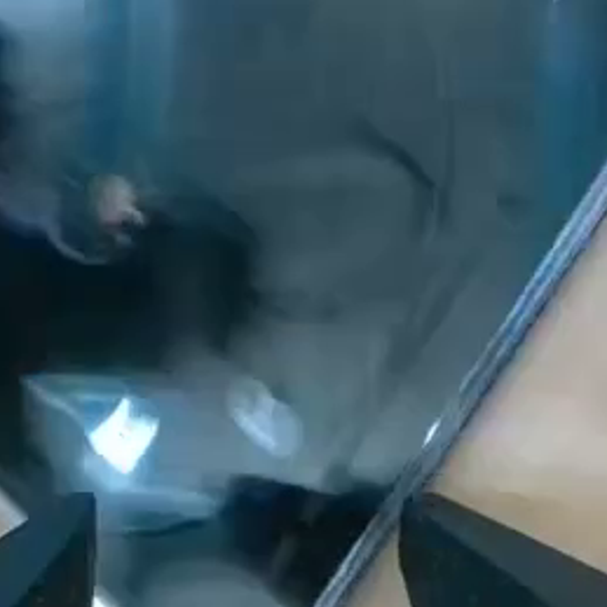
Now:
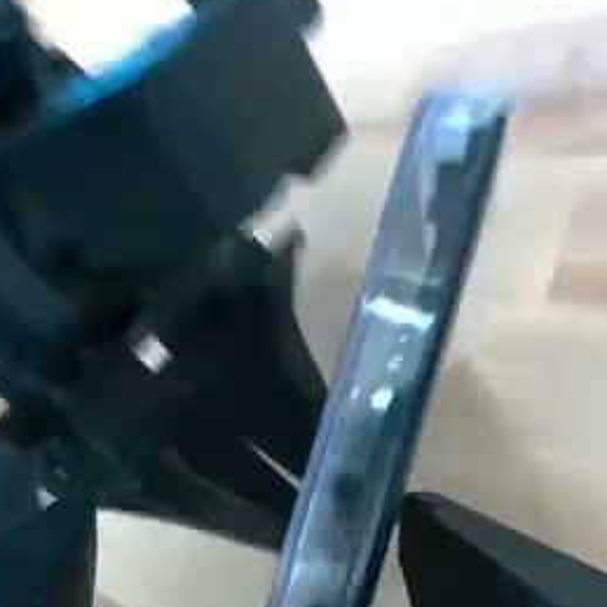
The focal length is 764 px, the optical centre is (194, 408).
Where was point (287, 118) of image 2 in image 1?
moved
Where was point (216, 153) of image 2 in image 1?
moved
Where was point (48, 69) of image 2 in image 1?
moved
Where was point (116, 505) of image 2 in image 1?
moved
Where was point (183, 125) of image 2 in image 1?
moved
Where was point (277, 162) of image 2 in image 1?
moved
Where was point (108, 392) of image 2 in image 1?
moved
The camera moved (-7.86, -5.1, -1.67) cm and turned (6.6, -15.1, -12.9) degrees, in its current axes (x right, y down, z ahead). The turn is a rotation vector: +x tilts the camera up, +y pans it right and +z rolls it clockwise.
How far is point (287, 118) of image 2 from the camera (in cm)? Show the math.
Match in image 1: it moved, so can't triangulate
Depth ≈ 13.4 cm
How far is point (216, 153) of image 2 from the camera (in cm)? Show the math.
Match in image 1: it moved, so can't triangulate
Depth ≈ 13.0 cm
